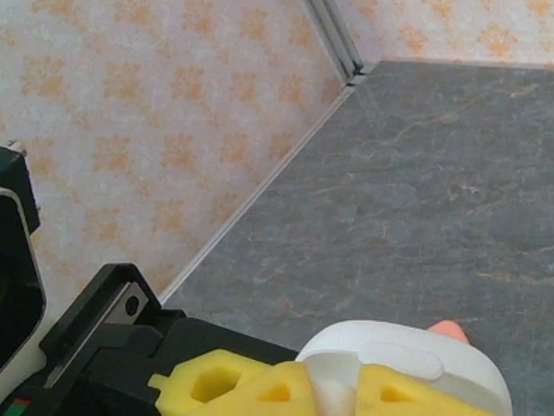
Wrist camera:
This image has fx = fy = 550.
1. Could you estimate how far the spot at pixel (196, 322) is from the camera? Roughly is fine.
0.15 meters
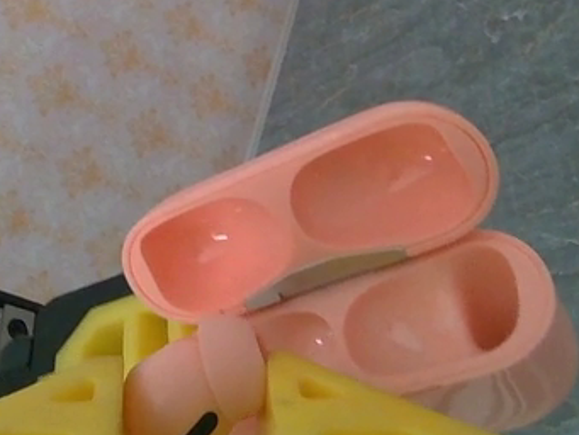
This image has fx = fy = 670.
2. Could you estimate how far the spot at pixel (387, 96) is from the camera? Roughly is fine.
0.61 meters
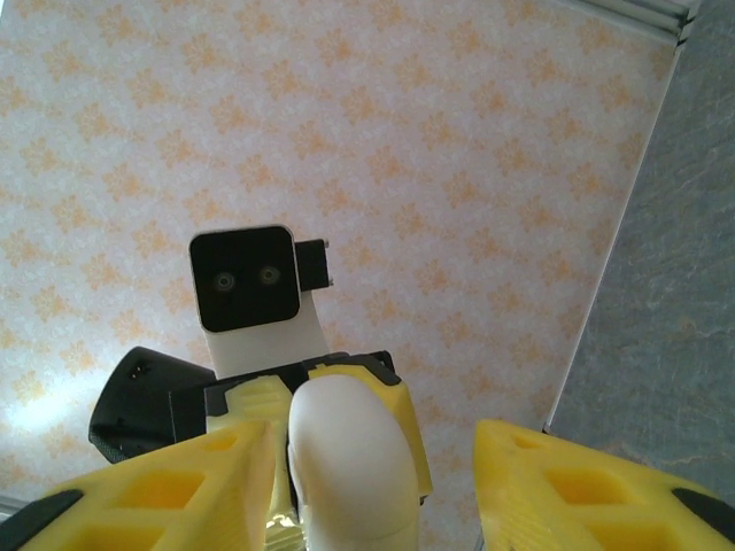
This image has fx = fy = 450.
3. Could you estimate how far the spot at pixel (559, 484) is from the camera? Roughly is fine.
0.07 meters
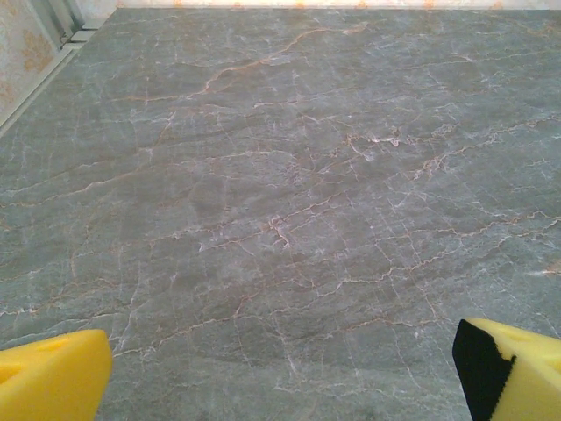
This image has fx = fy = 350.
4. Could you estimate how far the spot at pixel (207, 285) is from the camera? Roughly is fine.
0.18 meters
